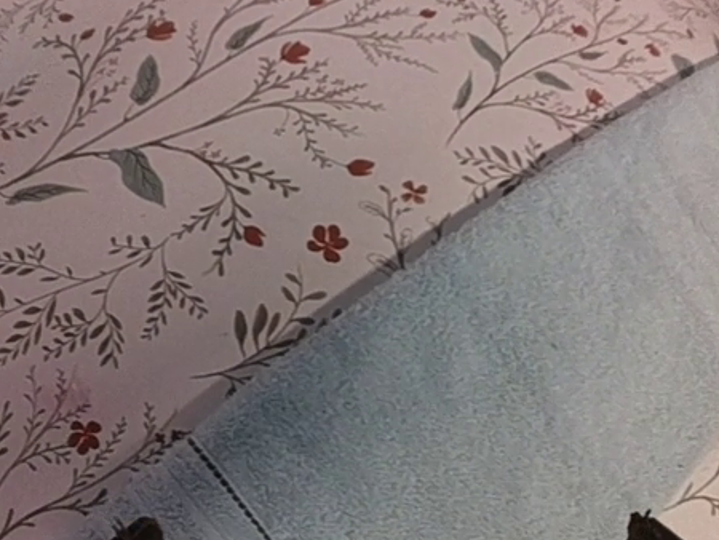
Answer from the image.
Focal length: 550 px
Operator: What's the depth of the point at [325, 285] in this frame?
A: 22.2 centimeters B: 10.5 centimeters
Robot: A
Operator: Which is at less depth: the point at [248, 258] or the point at [627, 69]?
A: the point at [627, 69] B: the point at [248, 258]
Robot: B
Operator: Estimate the distance from the camera to the point at [53, 27].
A: 14.9 centimeters B: 8.9 centimeters C: 25.2 centimeters D: 42.5 centimeters
Robot: C
